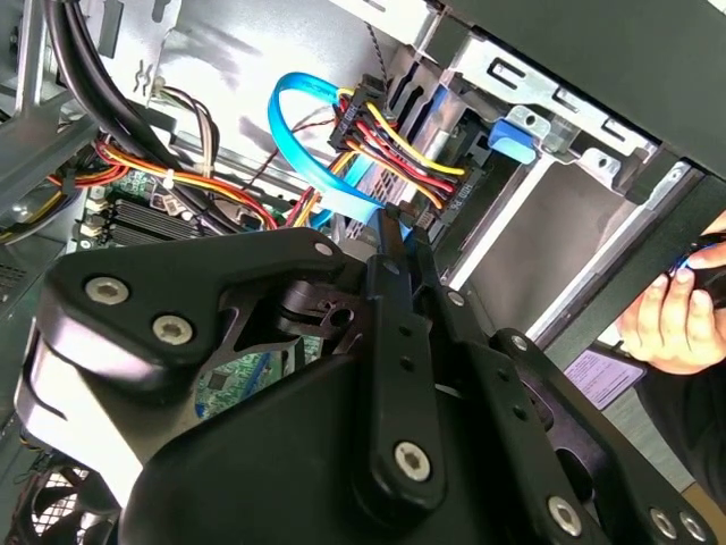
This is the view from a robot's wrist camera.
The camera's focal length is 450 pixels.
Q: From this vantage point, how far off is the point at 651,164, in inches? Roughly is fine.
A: 6
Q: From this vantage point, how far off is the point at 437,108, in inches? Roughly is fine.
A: 7
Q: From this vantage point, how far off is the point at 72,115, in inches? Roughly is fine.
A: 9
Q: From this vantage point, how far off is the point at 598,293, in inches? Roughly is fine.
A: 7
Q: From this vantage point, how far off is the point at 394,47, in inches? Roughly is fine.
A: 11
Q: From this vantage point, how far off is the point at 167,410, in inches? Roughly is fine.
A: 3
